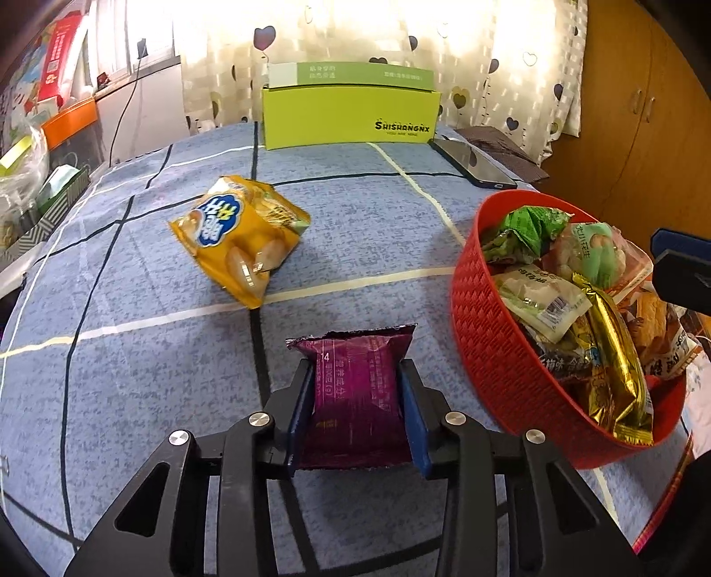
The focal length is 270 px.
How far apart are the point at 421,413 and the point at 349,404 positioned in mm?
28

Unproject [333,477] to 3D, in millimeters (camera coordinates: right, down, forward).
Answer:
(-9, 82, 105)

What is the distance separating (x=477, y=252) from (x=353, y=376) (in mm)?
85

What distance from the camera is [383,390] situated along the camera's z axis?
9.8 centimetres

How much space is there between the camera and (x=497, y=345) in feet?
0.359

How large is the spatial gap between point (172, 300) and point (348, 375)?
0.140m

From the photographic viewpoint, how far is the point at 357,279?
180 millimetres

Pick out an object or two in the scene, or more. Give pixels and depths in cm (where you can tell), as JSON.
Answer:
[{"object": "red basket", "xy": [489, 355], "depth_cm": 11.6}, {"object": "gold wrapper", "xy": [618, 369]}, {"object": "green packet", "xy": [525, 227], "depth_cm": 15.3}, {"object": "lime-green box", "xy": [351, 116], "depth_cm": 33.1}, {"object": "purple snack packet", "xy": [356, 391], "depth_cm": 9.8}, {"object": "yellow snack bag", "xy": [242, 235], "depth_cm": 14.4}]

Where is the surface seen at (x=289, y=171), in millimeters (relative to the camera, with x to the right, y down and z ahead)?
(-74, -146, 285)

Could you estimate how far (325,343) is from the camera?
112mm

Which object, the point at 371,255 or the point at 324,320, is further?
the point at 371,255

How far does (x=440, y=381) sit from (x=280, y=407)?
9.1 cm

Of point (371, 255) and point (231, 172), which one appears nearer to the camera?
point (371, 255)

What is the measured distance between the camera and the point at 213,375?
131 mm

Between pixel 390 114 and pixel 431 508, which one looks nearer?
pixel 431 508

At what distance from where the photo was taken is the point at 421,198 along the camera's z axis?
25.2cm

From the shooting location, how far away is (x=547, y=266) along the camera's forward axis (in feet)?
0.542

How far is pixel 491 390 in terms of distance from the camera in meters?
0.119
